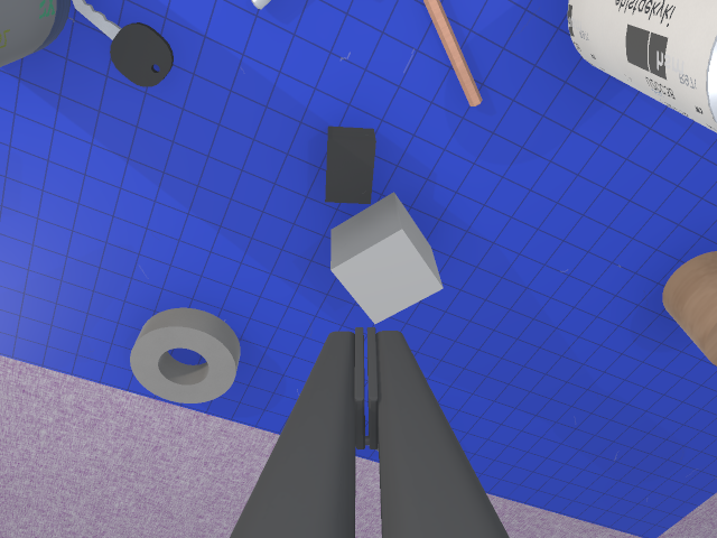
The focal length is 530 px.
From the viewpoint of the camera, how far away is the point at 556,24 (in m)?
0.258

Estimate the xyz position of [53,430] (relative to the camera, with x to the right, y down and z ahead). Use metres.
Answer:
(-0.922, 0.489, 1.612)

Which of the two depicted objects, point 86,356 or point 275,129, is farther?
point 86,356

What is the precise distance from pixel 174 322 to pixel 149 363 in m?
0.036

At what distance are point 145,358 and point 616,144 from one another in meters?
0.306

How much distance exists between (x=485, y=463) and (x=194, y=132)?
337 millimetres

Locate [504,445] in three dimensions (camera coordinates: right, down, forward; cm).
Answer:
(11.6, 14.0, 42.5)

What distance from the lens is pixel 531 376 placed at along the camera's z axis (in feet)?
1.261

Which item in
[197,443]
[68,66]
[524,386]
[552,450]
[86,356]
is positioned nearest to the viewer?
[68,66]

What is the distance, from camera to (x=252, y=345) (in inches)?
14.17

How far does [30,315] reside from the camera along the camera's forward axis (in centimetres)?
34.0

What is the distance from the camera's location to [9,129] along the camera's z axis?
27.6cm

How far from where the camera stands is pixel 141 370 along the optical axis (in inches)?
13.51

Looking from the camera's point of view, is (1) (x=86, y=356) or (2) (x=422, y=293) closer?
(2) (x=422, y=293)

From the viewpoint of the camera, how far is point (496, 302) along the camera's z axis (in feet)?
1.139

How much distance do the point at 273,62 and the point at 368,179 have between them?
0.074m

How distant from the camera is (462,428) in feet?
1.352
